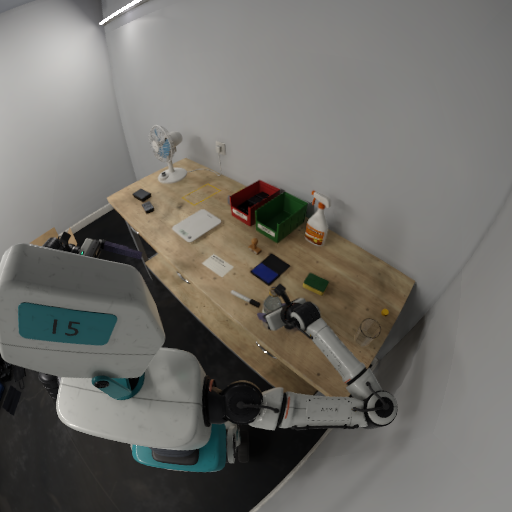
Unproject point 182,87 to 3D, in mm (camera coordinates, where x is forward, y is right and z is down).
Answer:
(1469, -495, -1136)

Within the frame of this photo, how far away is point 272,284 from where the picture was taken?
1.094m

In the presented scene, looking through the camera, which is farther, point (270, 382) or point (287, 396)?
point (270, 382)

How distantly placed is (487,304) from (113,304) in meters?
0.765

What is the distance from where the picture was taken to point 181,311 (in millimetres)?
2018

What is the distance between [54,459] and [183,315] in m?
1.614

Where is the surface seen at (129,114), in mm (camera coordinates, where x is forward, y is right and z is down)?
(2223, -1309, -1464)

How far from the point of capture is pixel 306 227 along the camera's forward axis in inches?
52.84

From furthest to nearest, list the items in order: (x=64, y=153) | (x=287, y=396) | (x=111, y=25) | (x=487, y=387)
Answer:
(x=64, y=153)
(x=111, y=25)
(x=287, y=396)
(x=487, y=387)

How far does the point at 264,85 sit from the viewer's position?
1078 mm

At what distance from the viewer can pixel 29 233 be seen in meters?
2.197

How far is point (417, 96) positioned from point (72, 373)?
46.13 inches

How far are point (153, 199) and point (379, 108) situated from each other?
1339 mm

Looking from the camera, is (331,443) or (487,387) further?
(331,443)

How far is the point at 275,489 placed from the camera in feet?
3.570

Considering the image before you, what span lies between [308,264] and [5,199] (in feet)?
9.769

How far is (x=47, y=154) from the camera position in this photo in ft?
6.495

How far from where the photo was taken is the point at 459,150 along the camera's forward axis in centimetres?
66.4

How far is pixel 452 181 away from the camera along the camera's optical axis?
745 mm

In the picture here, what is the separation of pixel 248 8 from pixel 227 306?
1361 mm

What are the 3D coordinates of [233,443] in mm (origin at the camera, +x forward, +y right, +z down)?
(745, -78, 648)

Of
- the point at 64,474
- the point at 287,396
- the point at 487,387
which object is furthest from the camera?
the point at 64,474

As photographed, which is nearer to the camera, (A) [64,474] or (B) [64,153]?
(A) [64,474]
